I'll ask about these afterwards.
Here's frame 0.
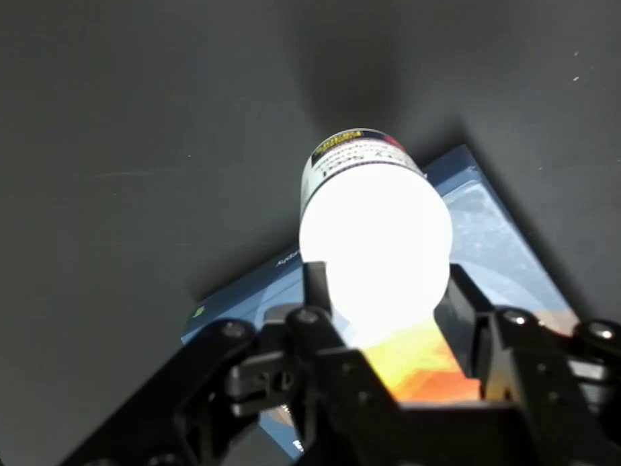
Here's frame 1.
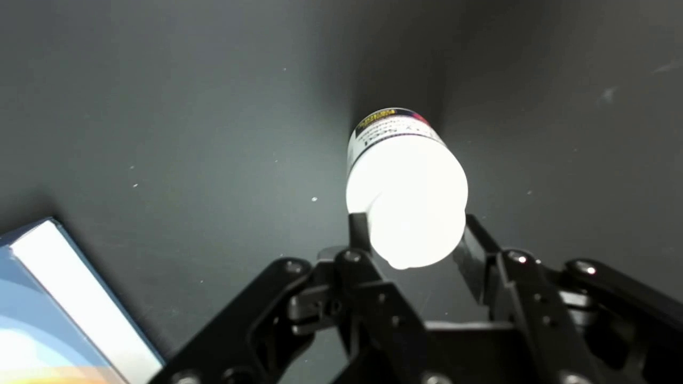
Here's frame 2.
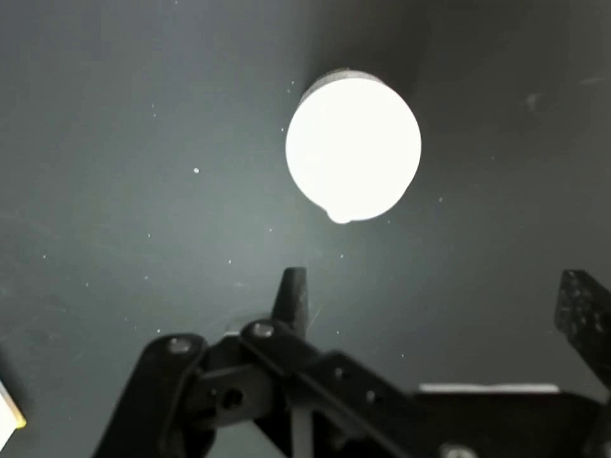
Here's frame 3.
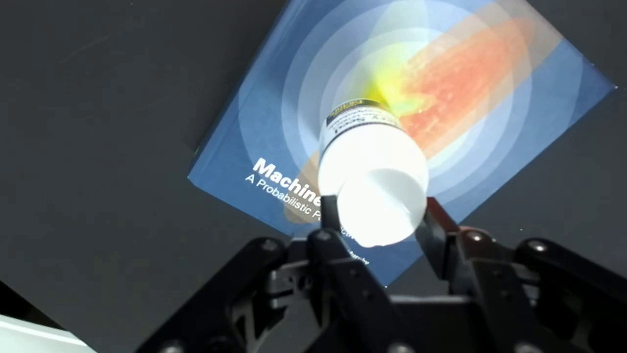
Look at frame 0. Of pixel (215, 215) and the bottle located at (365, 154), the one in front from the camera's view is the bottle located at (365, 154).
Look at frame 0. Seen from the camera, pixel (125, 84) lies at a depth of 320 millimetres.
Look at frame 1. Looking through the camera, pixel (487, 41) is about 225 millimetres away.
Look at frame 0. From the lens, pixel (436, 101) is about 292 millimetres away.
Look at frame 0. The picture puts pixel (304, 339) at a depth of 115 millimetres.
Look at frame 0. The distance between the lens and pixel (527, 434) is 84 millimetres.
